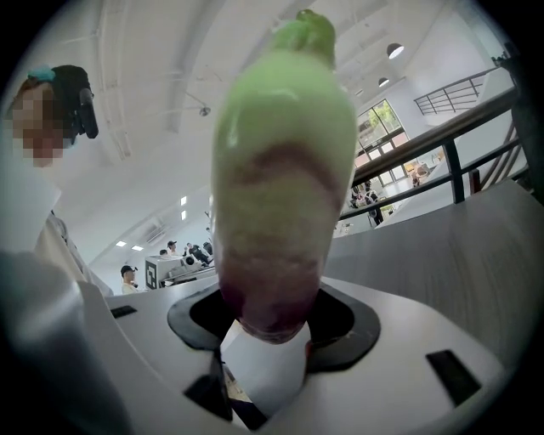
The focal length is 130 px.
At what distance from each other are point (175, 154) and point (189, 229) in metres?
4.626

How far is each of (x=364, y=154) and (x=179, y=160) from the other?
8.203 meters

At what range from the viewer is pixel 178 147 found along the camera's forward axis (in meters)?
2.229

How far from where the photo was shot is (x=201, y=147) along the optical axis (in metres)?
2.591

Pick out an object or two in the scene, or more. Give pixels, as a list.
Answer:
- eggplant (280, 169)

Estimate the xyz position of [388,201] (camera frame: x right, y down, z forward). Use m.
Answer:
(0.612, -0.059, 0.545)

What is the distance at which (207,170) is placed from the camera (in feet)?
8.911

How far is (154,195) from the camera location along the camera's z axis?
1933mm

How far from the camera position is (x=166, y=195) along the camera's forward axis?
211.6 centimetres

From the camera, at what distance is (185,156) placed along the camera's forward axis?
2358 millimetres

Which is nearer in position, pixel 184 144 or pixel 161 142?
pixel 161 142

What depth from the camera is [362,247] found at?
1.631 ft

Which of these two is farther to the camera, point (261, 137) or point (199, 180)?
point (199, 180)

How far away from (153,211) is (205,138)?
6.552ft

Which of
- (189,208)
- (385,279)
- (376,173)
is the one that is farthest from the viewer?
(189,208)

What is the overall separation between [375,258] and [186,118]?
3.672 meters

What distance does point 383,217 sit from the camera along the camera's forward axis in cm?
432.9

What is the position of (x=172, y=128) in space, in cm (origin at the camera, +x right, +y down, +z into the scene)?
(-212.0, -178.4, 202.0)
